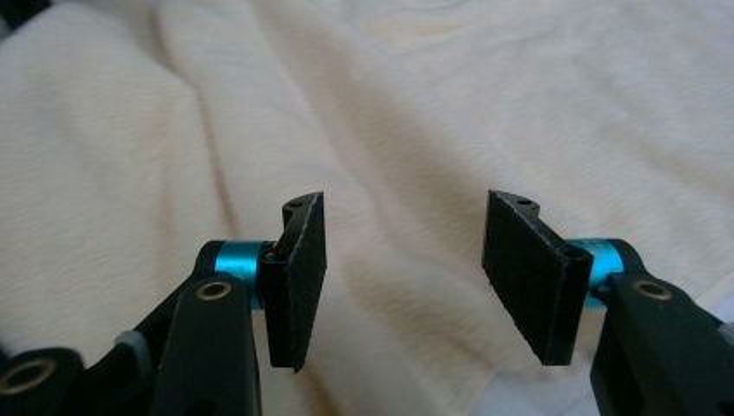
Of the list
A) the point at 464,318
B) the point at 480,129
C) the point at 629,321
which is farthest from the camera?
the point at 480,129

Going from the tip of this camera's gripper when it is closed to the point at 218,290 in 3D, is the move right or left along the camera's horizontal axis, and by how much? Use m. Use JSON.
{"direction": "left", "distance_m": 0.036}

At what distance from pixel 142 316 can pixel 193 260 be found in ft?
0.091

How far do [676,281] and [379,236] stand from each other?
0.115 meters

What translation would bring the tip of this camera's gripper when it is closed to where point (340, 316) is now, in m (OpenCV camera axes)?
(-0.019, 0.034, 0.028)

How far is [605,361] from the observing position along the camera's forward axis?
0.066 metres

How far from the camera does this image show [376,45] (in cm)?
26.1

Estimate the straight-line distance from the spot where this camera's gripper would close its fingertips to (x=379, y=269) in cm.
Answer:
4.4

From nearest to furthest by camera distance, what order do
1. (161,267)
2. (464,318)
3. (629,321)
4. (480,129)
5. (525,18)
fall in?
(629,321), (464,318), (161,267), (480,129), (525,18)

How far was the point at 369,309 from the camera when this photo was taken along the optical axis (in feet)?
0.465

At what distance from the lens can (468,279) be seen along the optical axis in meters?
0.148

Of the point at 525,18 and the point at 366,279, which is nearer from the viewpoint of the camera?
the point at 366,279

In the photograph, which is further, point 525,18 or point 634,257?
point 525,18

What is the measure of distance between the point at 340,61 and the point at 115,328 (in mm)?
194

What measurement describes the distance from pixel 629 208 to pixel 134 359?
187 millimetres

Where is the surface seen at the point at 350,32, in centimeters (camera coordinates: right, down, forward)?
(-1.1, -12.4, 26.5)

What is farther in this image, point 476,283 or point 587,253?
point 476,283

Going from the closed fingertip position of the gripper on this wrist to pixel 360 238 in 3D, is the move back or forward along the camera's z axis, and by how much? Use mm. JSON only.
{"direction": "forward", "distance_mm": 50}

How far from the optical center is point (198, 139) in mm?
209

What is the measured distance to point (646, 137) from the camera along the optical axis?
0.194m

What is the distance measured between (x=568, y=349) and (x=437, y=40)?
245mm

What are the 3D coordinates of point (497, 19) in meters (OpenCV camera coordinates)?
(0.101, -0.144, 0.287)

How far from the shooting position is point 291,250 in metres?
0.075

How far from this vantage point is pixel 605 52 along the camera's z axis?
24.9 cm

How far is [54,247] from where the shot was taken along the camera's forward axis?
167mm

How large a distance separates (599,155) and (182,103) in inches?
9.22

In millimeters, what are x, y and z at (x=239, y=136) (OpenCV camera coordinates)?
(-70, -40, 209)
